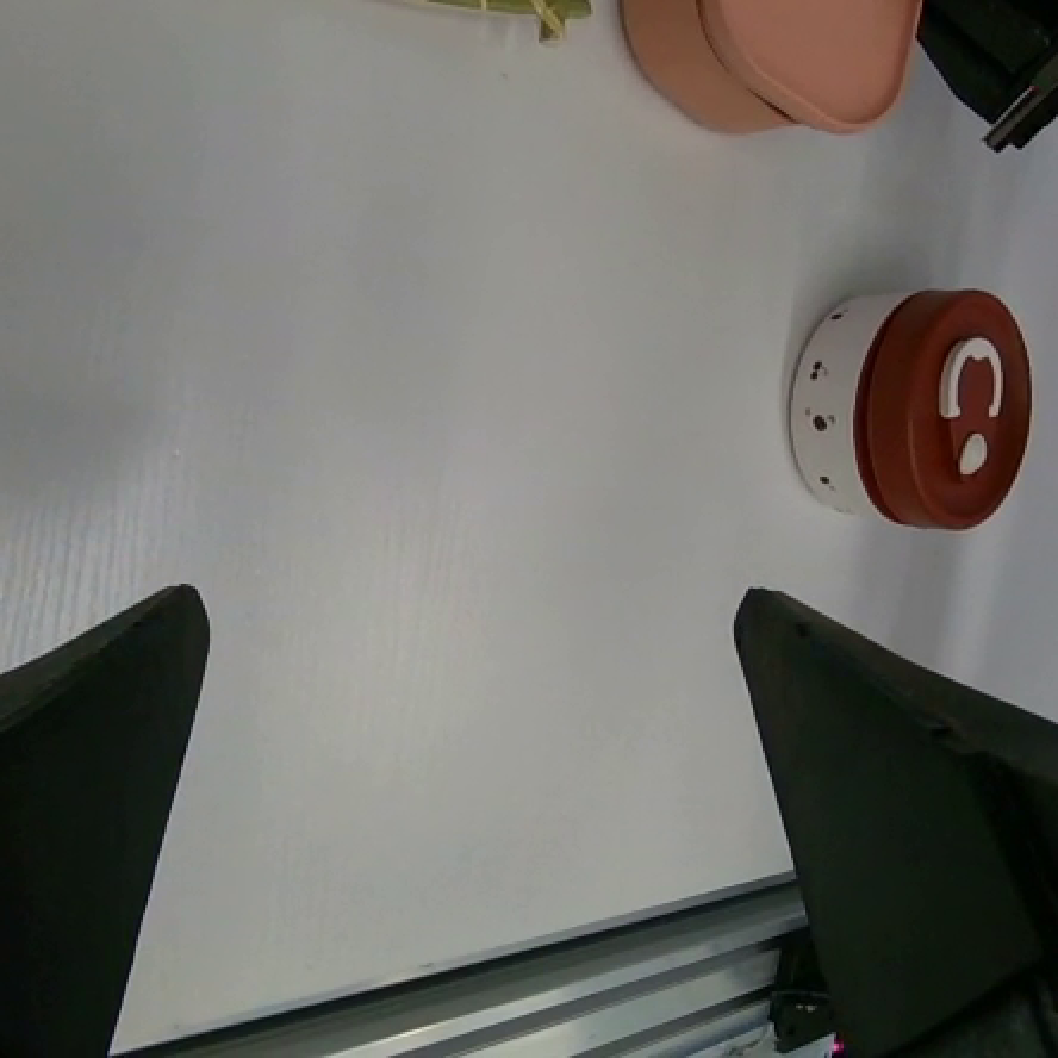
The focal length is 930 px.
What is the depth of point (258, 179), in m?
0.291
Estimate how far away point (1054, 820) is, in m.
0.069
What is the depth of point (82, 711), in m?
0.103
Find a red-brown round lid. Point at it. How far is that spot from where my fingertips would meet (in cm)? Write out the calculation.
Where the fingertips would meet: at (477, 616), depth: about 14.9 cm
Red-brown round lid: at (949, 380), depth: about 42.1 cm
Forward = object depth - fingertip depth = 42.1 - 14.9 = 27.2 cm
Right of the fingertips: about 21.2 cm
Down from the fingertips: about -7.2 cm
Distance = sqrt(forward^2 + right^2 + down^2) = sqrt(27.2^2 + 21.2^2 + (-7.2)^2) = 35.2 cm
